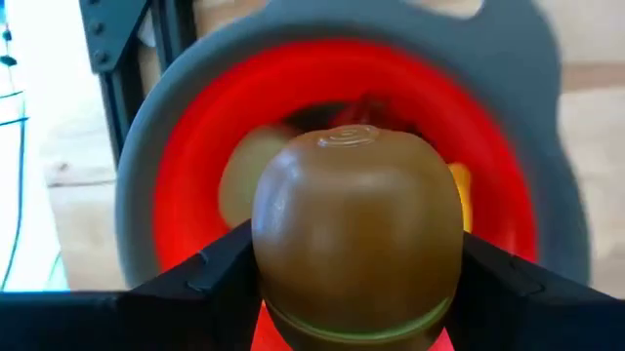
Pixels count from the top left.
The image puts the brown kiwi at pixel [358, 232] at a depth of 6.7 cm.
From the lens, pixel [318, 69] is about 14.4 cm away.
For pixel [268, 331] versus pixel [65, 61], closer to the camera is pixel [268, 331].
